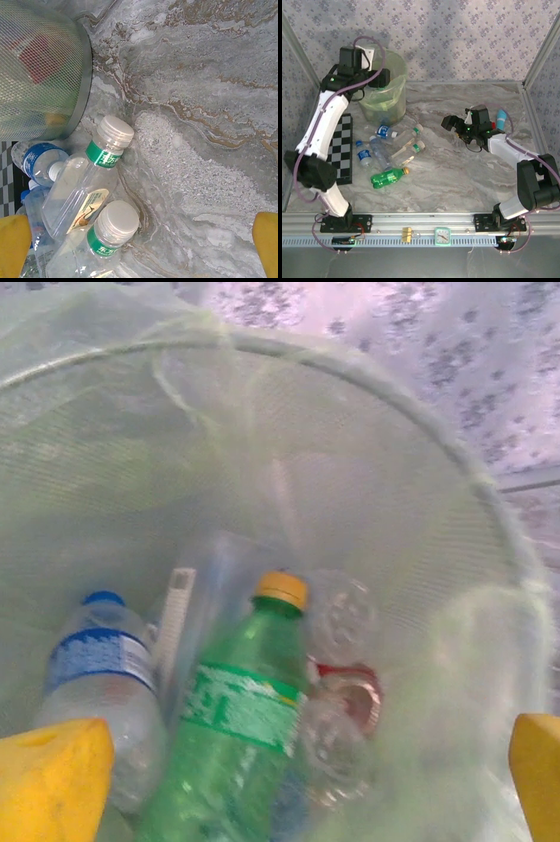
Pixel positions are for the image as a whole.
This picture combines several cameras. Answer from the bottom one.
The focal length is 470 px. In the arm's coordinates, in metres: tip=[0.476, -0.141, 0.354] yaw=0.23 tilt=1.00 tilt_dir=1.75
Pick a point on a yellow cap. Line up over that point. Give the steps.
Yellow cap: at (282, 590)
Going straight down, the gripper lands at: (281, 808)
Gap right in the picture ≈ -0.004 m
Gap up in the picture ≈ 0.108 m
Picture right, in the arm's axes = (cos(yaw), sin(yaw)) = (cos(0.23), sin(0.23)) = (0.974, 0.228)
Picture up, in the arm's axes = (-sin(yaw), cos(yaw)) = (-0.228, 0.974)
Move = gap right × picture right + gap up × picture up = -0.004 × (0.974, 0.228) + 0.108 × (-0.228, 0.974) = (-0.029, 0.104) m
Target = tip + move = (0.476, -0.141) + (-0.029, 0.104) = (0.447, -0.037) m
Distance to move = √((-0.029)² + 0.104²) = 0.108 m
Already lined up (within 0.02 m)? 0.108 ≥ 0.02, so no
